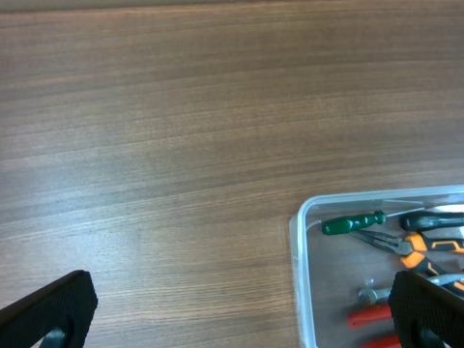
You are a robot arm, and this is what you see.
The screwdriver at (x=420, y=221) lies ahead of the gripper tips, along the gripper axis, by 21 centimetres.
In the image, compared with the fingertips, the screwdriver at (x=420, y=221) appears higher.
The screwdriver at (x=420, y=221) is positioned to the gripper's right.
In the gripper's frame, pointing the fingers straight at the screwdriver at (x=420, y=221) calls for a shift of 19 centimetres right and 12 centimetres down.
